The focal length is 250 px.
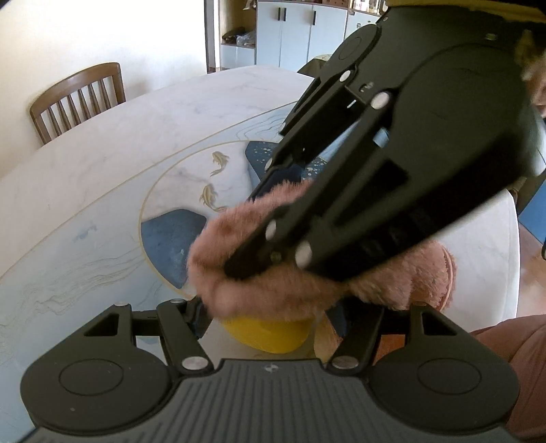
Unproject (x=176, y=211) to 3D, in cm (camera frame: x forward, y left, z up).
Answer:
(26.9, 10.3, 2.0)

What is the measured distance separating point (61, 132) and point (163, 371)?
1.240 m

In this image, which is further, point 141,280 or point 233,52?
point 233,52

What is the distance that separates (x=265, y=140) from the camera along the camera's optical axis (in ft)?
1.198

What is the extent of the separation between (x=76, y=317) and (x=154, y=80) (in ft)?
4.215

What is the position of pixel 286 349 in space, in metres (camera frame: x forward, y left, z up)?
(0.144, -0.010, -0.072)

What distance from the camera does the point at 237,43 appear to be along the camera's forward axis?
7.318 feet

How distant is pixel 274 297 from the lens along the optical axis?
11.1 centimetres

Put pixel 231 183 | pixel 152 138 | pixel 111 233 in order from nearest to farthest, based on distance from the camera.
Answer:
pixel 111 233 → pixel 231 183 → pixel 152 138

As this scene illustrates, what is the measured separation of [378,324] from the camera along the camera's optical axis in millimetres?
80

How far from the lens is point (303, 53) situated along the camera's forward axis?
6.237 ft

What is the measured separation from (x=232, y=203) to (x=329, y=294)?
0.197m

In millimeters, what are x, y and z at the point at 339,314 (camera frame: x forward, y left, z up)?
(108, -31, -37)

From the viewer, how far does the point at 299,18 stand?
1670 mm

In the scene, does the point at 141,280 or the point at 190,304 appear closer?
the point at 190,304

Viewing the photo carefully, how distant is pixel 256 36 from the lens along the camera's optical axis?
203.2 centimetres

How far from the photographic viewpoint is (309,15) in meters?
1.601

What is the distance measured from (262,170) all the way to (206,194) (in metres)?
0.078

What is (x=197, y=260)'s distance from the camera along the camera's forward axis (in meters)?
0.128

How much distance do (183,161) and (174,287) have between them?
18.7 cm

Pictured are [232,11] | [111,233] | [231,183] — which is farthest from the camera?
[232,11]

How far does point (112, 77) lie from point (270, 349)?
4.022ft

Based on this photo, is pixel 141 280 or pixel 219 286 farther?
pixel 141 280
